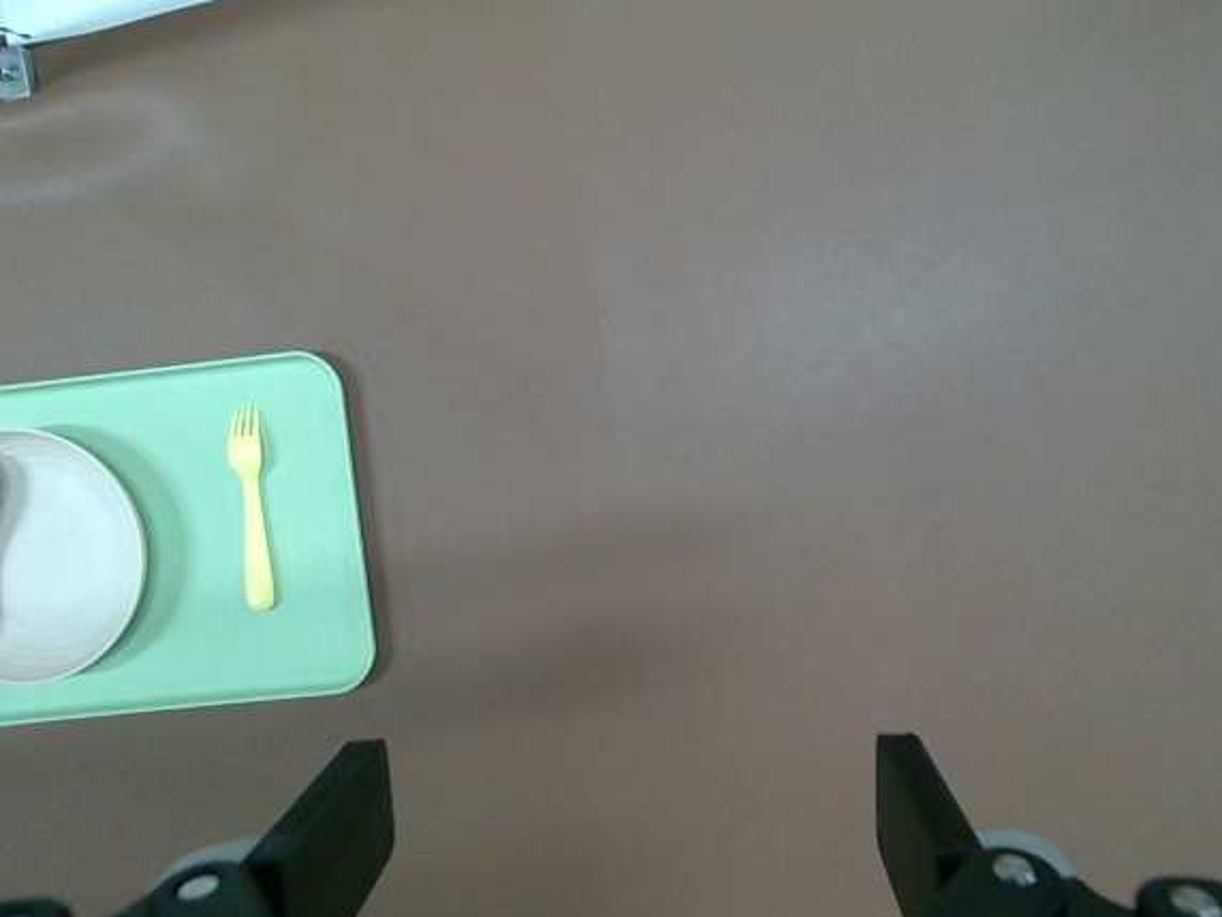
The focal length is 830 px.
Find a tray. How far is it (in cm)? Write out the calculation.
Location: (193, 648)
Edges: (157, 371), (190, 705)
Size in pixels = √((190 - 157)² + (705 - 371)²) = 336 px
Real size ≈ 26.5 cm
Distance = focal length × real size / size in pixels = 830 × 26.5 / 336 = 65.5 cm
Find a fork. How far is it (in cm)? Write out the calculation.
Location: (244, 434)
Edges: (242, 409), (258, 609)
Size in pixels = √((258 - 242)² + (609 - 409)²) = 201 px
Real size ≈ 15.7 cm
Distance = focal length × real size / size in pixels = 830 × 15.7 / 201 = 64.8 cm
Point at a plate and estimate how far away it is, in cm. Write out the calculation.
Location: (73, 550)
Edges: (72, 443), (72, 672)
Size in pixels = 672 - 443 = 229 px
Real size ≈ 17.9 cm
Distance = focal length × real size / size in pixels = 830 × 17.9 / 229 = 64.9 cm
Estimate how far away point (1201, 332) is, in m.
0.604
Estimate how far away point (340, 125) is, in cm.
62.8
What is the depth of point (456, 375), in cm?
63.4
